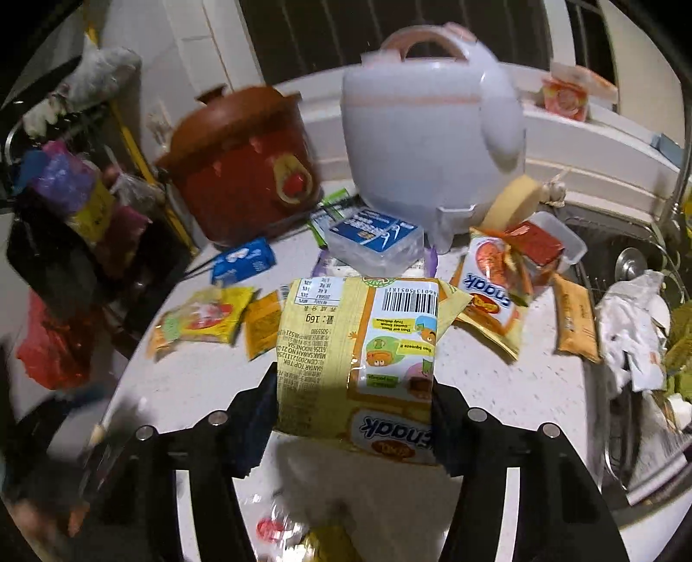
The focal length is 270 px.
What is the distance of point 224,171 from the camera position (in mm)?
257

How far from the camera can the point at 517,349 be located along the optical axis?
172 mm

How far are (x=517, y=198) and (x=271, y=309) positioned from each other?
9.71 inches

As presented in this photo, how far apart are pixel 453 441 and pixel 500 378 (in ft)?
0.43

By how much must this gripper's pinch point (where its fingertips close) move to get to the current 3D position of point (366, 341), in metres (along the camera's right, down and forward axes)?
(0.005, -0.021, -0.032)

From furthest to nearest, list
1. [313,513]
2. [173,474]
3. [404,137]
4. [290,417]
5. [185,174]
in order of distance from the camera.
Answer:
[185,174] > [404,137] > [313,513] > [290,417] > [173,474]

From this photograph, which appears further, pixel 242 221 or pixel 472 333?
pixel 242 221

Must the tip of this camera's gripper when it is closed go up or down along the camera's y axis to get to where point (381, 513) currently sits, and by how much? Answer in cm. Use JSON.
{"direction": "down", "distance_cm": 10.1}

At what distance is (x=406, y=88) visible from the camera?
153mm

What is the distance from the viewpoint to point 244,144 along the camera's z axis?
0.802ft

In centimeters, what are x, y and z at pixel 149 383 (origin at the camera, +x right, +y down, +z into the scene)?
(-23.7, 10.1, 24.0)

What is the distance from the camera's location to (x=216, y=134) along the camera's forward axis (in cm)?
21.6

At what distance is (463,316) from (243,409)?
0.18 meters

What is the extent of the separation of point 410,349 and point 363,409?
2.8 cm

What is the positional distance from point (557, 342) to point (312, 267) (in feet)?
0.86

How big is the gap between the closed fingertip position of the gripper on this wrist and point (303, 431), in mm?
40

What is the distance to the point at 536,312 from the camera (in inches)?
7.72

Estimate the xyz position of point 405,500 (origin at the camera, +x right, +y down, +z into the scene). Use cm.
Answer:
(3.6, 12.9, 13.2)

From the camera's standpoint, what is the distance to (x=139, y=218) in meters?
0.48

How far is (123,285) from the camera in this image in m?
0.57

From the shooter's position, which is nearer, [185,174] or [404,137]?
[404,137]

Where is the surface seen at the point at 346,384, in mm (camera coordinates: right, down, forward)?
(-1, 32, 95)

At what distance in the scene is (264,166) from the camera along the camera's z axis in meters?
0.27

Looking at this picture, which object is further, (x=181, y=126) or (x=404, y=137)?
(x=181, y=126)

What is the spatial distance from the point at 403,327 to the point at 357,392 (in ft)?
0.10

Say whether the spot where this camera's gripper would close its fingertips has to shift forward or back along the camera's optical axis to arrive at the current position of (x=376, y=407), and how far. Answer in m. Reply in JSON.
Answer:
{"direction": "back", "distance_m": 0.038}

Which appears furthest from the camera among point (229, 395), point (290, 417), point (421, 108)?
point (229, 395)
